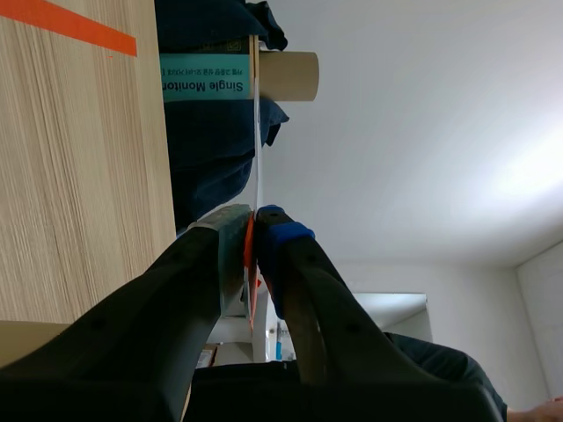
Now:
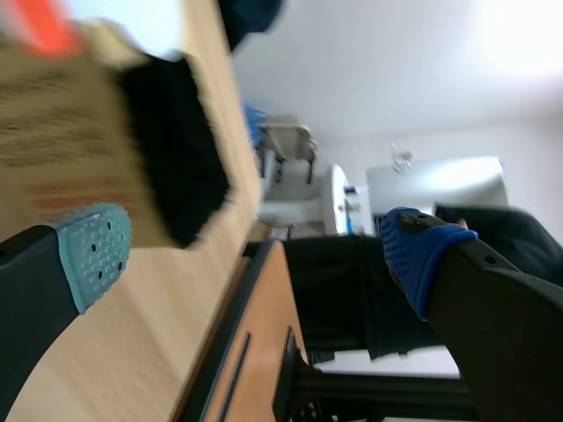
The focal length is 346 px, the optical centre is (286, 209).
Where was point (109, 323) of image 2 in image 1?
out of view
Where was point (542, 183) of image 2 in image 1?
[462, 324]
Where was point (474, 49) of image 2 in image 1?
[408, 205]
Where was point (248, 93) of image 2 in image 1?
hidden
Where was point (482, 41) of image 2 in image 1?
[415, 200]
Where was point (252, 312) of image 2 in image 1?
out of view
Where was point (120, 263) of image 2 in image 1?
on the gripper
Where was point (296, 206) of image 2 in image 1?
[225, 323]
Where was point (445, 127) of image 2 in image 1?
[379, 259]
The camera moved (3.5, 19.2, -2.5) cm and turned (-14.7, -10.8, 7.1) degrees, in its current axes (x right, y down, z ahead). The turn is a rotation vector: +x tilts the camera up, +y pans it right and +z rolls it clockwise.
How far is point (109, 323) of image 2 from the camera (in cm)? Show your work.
Match in image 1: out of view, so can't triangulate
Estimated depth ≈ 26.9 cm
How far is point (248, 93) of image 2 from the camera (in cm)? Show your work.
Match in image 1: hidden, so can't triangulate
Estimated depth ≈ 188.7 cm
